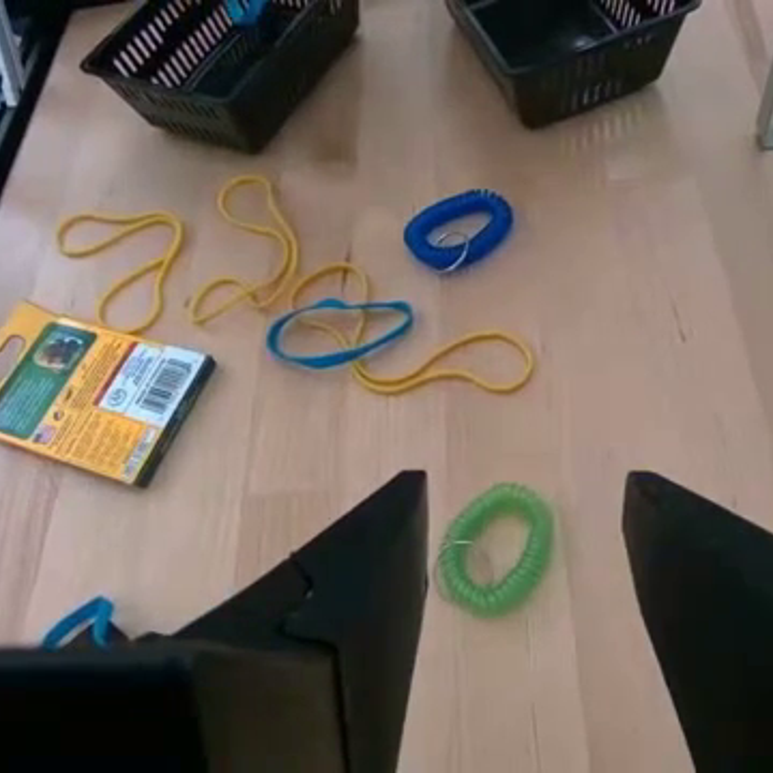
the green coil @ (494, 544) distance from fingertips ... 18.9 cm
